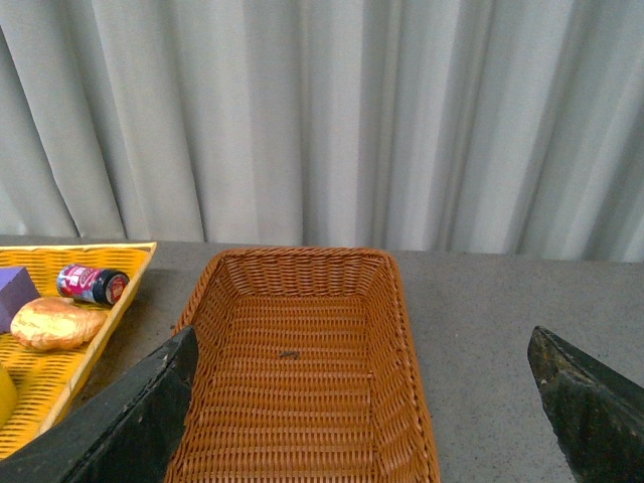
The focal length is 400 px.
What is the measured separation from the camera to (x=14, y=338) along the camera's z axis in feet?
1.594

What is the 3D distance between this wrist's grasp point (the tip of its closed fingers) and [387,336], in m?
0.344

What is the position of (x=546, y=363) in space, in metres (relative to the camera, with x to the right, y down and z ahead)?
(0.052, 0.027, 0.092)

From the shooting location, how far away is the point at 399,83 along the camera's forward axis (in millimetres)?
579

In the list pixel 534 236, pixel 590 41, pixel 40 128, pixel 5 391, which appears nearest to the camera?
pixel 5 391

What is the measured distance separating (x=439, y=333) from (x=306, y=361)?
0.575 ft

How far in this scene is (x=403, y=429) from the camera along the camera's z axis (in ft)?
1.114

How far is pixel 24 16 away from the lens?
51.1 cm

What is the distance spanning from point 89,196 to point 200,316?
1.182 feet

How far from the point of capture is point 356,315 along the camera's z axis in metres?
0.513

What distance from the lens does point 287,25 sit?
1.701 ft

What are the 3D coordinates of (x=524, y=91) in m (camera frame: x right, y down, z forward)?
(0.283, -0.218, 0.556)

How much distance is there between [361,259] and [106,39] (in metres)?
0.439

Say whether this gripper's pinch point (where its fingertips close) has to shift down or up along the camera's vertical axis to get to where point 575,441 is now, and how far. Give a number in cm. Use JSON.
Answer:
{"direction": "down", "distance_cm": 1.8}

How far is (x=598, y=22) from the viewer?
0.524m

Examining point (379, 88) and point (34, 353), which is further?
point (379, 88)

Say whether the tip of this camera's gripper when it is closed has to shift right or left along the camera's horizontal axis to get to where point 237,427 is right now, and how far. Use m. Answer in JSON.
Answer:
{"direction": "left", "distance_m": 0.087}

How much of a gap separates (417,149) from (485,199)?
147 millimetres

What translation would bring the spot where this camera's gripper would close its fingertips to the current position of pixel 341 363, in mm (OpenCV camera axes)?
(13, 107, 343)

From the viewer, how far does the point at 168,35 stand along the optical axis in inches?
21.20

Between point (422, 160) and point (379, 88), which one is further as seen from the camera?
point (422, 160)

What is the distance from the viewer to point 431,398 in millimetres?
415

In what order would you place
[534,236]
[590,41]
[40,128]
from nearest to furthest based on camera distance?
[590,41] → [40,128] → [534,236]

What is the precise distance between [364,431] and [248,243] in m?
0.409

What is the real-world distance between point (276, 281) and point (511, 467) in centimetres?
33.9

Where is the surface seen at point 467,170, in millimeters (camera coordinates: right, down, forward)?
(235, -123, 647)

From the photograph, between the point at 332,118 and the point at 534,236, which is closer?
the point at 332,118
